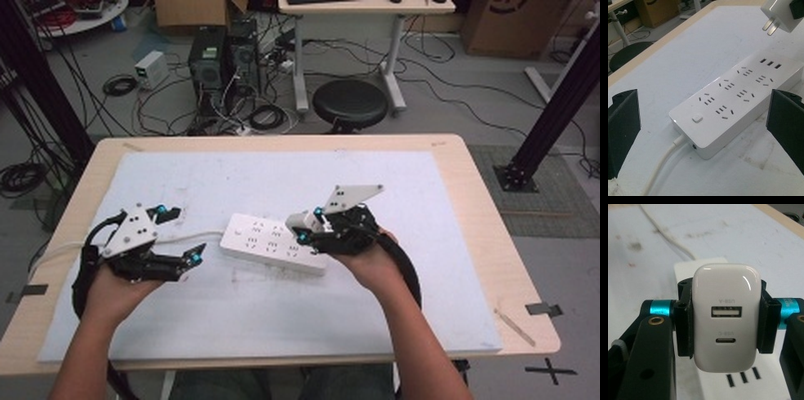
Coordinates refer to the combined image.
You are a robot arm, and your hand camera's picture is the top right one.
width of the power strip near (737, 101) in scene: 9.0 cm
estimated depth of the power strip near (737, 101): 25.2 cm
